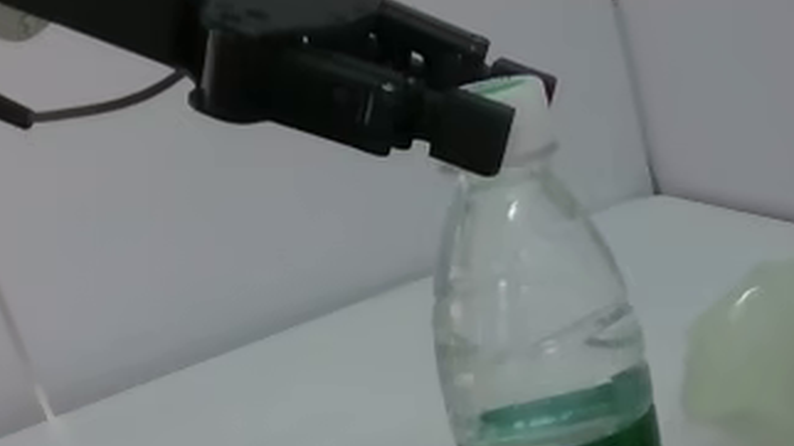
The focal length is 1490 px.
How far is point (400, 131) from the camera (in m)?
0.391
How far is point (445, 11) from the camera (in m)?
0.845
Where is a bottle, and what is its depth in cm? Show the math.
Pixel: (543, 370)
Edge pixels: (448, 406), (646, 366)
Span in the image = sqrt((646 - 448)**2 + (406 - 366)**2) = 202 px
Physical span ~ 6.0 cm
Distance = focal length * physical span / span in the image = 1490 * 6.0 / 202 = 44.3 cm
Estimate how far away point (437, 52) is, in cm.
41.0
